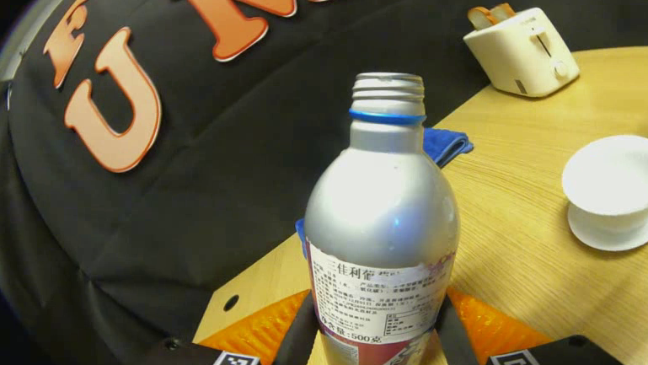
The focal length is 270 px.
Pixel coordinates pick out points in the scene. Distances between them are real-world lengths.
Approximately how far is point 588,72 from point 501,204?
0.38 meters

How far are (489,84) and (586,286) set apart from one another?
59.2 centimetres

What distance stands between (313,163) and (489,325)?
495 mm

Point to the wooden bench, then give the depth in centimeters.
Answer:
(552, 276), 13.7 centimeters

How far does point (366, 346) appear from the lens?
98mm

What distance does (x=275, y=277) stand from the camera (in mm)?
481

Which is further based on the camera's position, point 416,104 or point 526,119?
point 526,119

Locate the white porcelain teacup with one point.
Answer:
(618, 178)

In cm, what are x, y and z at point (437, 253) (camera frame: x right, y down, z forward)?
(3.8, 2.8, 8.3)

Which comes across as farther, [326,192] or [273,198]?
[273,198]

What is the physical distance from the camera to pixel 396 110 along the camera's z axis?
0.268 feet

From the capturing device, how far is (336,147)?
1.805 ft

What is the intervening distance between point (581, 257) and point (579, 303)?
46 mm

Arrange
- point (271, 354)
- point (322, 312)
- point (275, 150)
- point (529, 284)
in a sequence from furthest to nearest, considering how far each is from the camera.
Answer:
point (275, 150) → point (529, 284) → point (322, 312) → point (271, 354)

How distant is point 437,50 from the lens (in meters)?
0.47

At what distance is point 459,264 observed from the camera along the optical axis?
226 millimetres

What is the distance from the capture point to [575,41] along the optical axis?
31.8cm

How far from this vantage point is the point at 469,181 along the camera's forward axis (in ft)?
1.04

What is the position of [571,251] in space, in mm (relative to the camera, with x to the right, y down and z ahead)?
(190, 65, 138)
